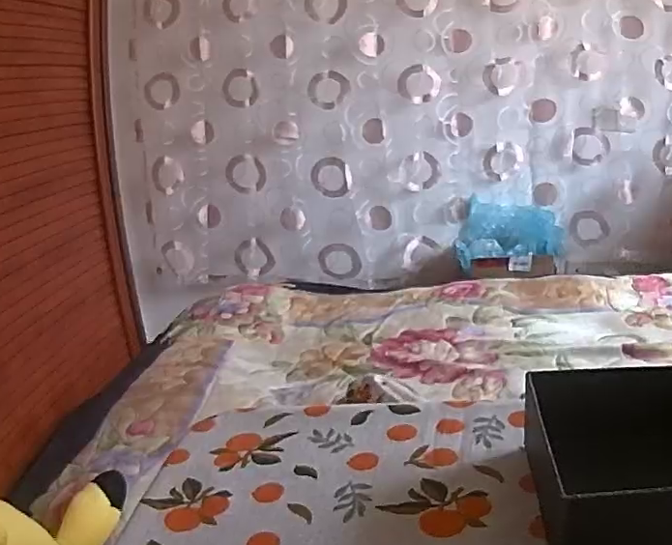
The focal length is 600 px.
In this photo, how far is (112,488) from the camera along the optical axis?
2.301 ft

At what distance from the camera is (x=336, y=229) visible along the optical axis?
7.308 feet

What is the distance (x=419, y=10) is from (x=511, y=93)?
454 millimetres

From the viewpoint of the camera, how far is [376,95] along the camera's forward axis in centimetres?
208.5

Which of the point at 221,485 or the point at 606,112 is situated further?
the point at 606,112

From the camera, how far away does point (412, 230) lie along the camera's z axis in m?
2.20

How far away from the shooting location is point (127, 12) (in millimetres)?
2083

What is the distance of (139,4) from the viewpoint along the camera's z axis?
2.07 meters

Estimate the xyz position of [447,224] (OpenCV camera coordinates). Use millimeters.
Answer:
(406, -180, 2190)

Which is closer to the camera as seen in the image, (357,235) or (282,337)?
(282,337)

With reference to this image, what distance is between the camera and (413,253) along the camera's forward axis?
222.3 centimetres

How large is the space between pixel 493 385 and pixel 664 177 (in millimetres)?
1453

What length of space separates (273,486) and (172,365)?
2.847ft

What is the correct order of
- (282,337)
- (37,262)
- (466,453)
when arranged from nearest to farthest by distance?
(466,453) < (37,262) < (282,337)

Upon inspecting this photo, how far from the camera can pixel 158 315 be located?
2397mm

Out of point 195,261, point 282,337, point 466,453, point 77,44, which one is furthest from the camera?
point 195,261

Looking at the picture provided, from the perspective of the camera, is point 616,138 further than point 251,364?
Yes

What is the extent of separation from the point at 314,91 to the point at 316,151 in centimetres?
22.2

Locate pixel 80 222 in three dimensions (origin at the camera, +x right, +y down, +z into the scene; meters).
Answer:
(-0.547, -0.125, 1.185)

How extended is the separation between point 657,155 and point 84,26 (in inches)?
75.51

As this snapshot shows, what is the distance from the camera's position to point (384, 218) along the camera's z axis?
2203 millimetres

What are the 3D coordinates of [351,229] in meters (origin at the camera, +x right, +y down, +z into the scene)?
(0.054, -0.159, 2.225)

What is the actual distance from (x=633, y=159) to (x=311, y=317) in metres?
1.37
